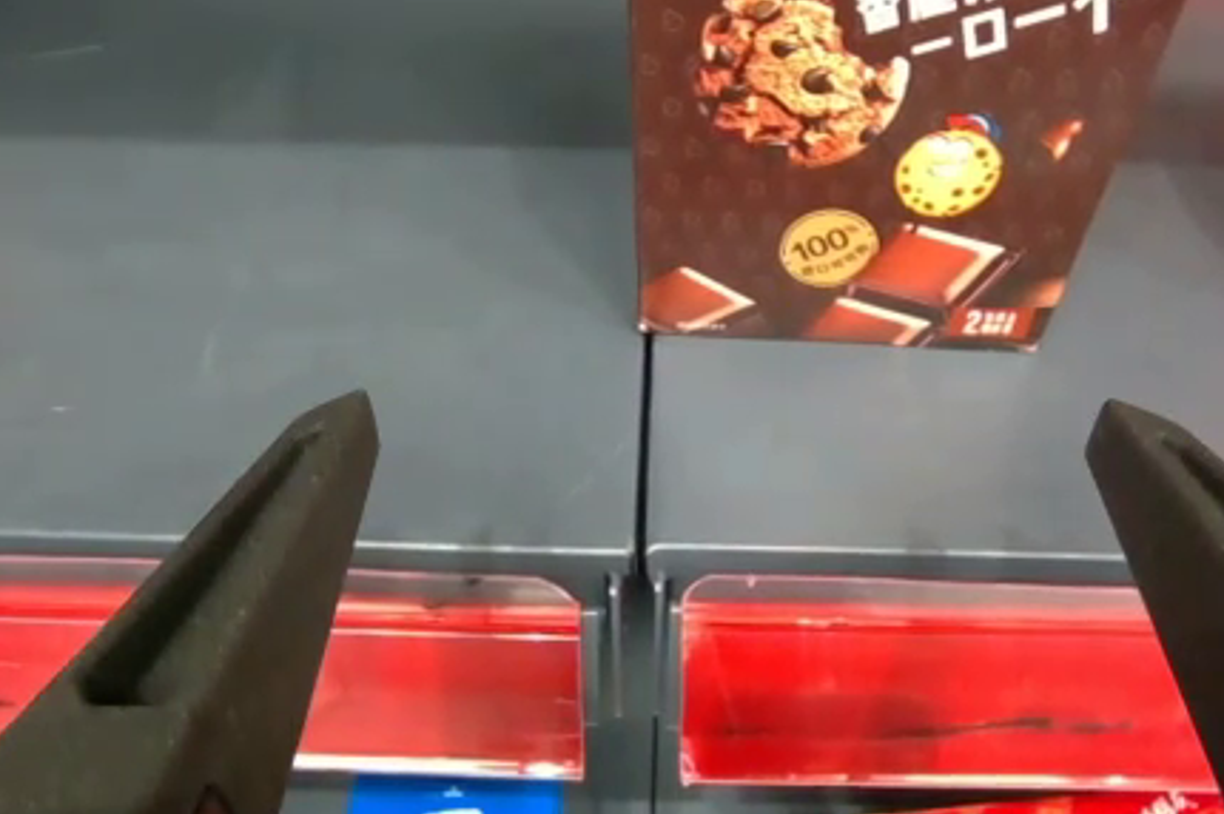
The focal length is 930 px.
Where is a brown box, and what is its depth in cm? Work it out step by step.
Pixel: (889, 89)
Opposite edges: (636, 146), (1125, 146)
Span in pixels = 1125 - 636 = 489 px
Physical span: about 9.4 cm
Distance = focal length * physical span / span in pixels = 930 * 9.4 / 489 = 17.9 cm
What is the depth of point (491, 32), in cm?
30.2
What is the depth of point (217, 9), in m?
0.308
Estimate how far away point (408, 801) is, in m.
0.434
